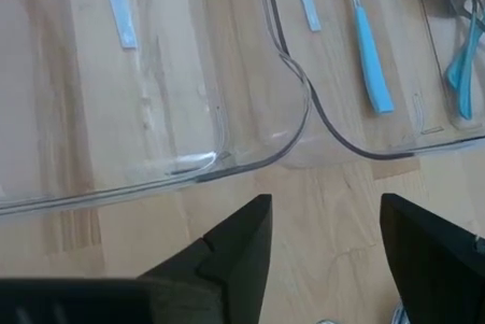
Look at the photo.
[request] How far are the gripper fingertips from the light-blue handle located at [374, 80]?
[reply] The distance from the fingertips to the light-blue handle located at [374, 80] is 0.192 m.
